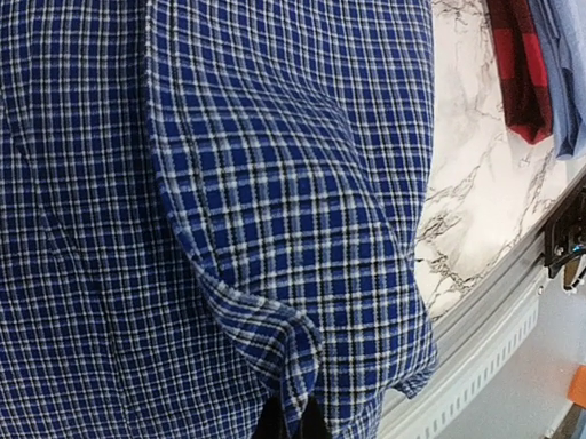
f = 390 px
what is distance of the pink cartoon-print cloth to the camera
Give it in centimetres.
I'd need a view that shows the pink cartoon-print cloth, and this one doesn't.
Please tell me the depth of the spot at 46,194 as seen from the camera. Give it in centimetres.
Seen from the camera, the spot at 46,194 lies at a depth of 11.7 cm.
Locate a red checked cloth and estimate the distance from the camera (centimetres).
507,28, 23.1 cm
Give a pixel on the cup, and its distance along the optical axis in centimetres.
I can't spot any cup.
